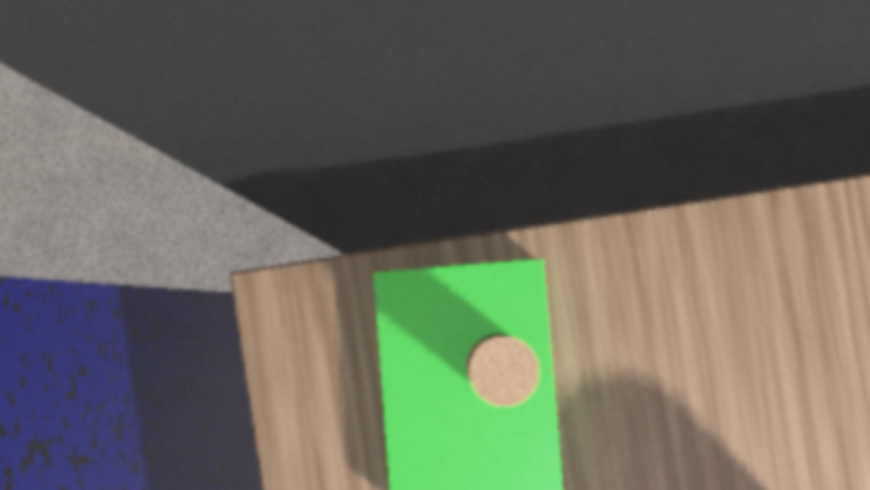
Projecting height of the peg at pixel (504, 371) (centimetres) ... 6
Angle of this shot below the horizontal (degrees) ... 86
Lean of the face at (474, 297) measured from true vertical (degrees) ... 90
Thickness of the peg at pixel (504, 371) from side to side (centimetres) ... 3
